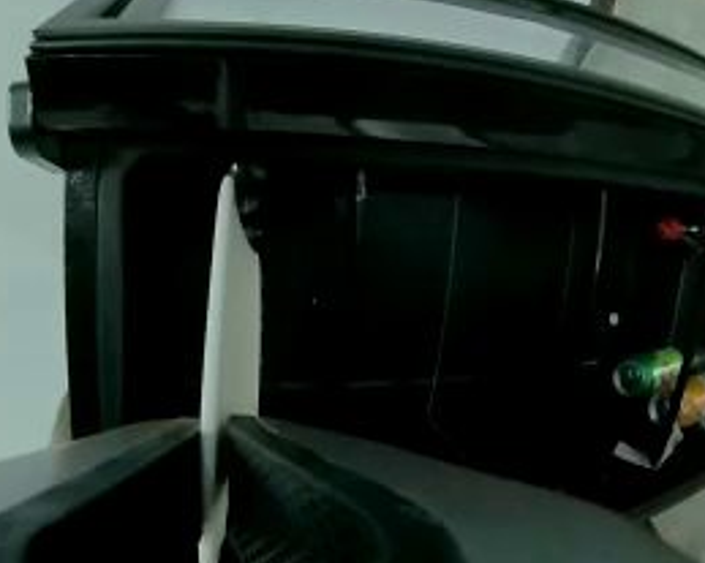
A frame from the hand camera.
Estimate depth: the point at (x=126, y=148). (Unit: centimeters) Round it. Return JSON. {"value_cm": 19}
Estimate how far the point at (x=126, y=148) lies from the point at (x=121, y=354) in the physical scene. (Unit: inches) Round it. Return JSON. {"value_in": 5}
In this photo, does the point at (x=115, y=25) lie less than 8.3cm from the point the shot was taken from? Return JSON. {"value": false}
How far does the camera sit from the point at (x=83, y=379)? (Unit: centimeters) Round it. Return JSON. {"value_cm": 21}
